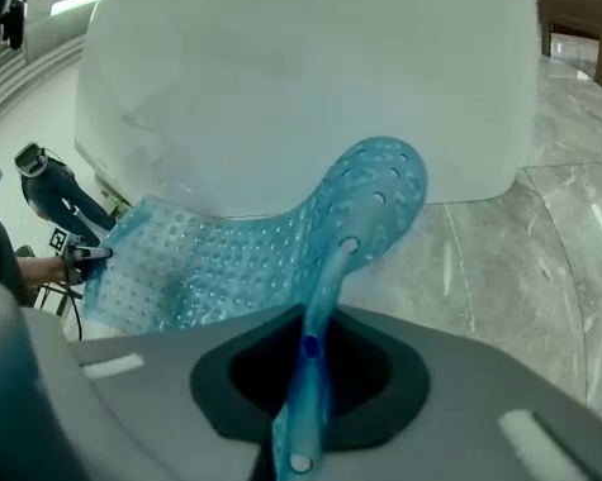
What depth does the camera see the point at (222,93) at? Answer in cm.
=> 23 cm
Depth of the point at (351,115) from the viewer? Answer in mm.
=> 208 mm
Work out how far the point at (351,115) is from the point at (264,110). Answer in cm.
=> 13 cm
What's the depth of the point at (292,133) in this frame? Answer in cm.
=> 26 cm
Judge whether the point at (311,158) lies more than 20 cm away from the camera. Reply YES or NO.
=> YES
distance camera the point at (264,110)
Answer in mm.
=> 235 mm
